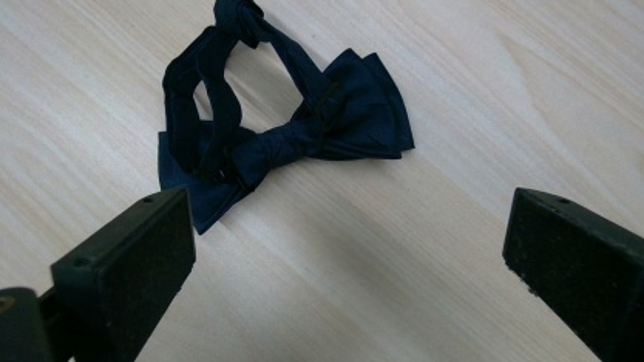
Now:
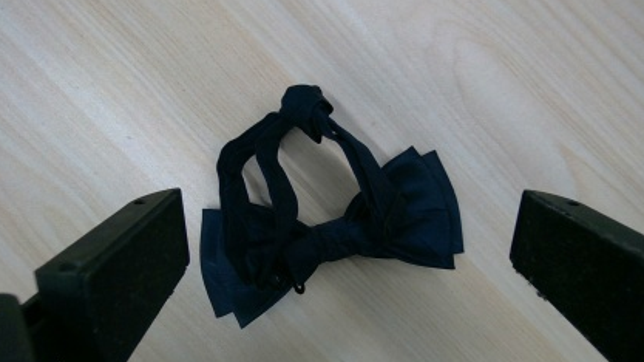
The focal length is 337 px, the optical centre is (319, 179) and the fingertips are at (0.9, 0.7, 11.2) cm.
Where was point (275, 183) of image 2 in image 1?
[216, 90]
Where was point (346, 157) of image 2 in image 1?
[280, 58]
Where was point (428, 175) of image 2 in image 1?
[369, 74]
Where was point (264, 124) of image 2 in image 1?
[204, 40]
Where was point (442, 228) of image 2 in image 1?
[386, 120]
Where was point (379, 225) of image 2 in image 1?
[318, 116]
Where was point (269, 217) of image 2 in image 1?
[214, 125]
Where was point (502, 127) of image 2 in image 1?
[441, 25]
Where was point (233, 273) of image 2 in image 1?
[189, 183]
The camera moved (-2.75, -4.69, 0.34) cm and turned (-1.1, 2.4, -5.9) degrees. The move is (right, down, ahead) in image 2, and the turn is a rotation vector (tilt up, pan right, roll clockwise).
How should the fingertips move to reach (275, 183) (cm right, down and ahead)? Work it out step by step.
Match in image 1: (216, 90)
Lens distortion: small
Without the rotation = (216, 90) rotated by (1.1, -2.4, 5.9) degrees = (210, 71)
Disparity in y = 71 - 183 = -112 px
Pixels from centre = 71 - 179 = -108 px
Depth = (focal length * move down - pixels from centre * move ahead) / disparity = (337 * (-4.69) - (-108) * 0.34) / (-112) = (-1580.53 - (-36.72)) / (-112) = -1543.81 / (-112) = 13.8 cm
Right of the camera = (x - centre x) * depth / focal length = (275 - 319) * 13.8 / 337 = -1.8 cm
Down from the camera = (y - centre y) * depth / focal length = (183 - 179) * 13.8 / 337 = 0.2 cm
From the fingertips = (right, down, depth) - fingertips = (-1.8, 0.2, 13.8) - (0.9, 0.7, 11.2) = (-2.7, -0.5, 2.6) cm
Between the fingers? no
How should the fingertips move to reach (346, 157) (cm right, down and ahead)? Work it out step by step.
Match in image 1: (280, 58)
Lens distortion: small
Without the rotation = (280, 58) rotated by (1.1, -2.4, 5.9) degrees = (278, 46)
Disparity in y = 46 - 157 = -111 px
Pixels from centre = 46 - 179 = -133 px
Depth = (focal length * move down - pixels from centre * move ahead) / disparity = (337 * (-4.69) - (-133) * 0.34) / (-111) = (-1580.53 - (-45.22)) / (-111) = -1535.31 / (-111) = 13.8 cm
Right of the camera = (x - centre x) * depth / focal length = (346 - 319) * 13.8 / 337 = 1.1 cm
Down from the camera = (y - centre y) * depth / focal length = (157 - 179) * 13.8 / 337 = -0.9 cm
From the fingertips = (right, down, depth) - fingertips = (1.1, -0.9, 13.8) - (0.9, 0.7, 11.2) = (0.2, -1.6, 2.6) cm
Between the fingers? no
